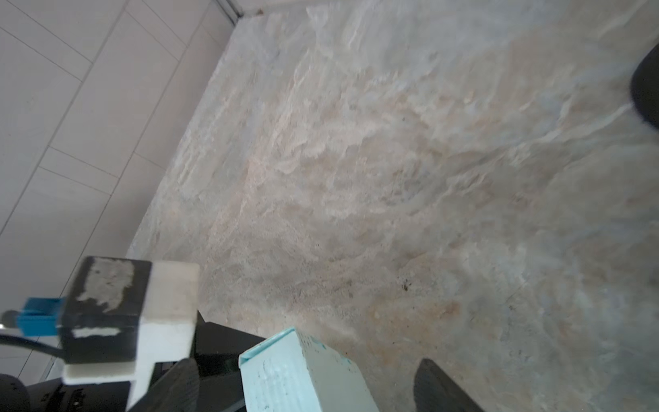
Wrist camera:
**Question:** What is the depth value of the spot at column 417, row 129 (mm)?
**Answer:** 351 mm

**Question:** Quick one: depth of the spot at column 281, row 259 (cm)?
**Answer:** 36.3 cm

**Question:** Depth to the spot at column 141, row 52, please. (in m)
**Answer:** 0.523 m

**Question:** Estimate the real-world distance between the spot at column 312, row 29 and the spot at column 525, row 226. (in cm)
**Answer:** 44.1 cm

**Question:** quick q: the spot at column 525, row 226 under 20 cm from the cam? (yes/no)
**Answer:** no

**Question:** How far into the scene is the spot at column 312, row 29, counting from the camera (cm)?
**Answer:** 50.0 cm

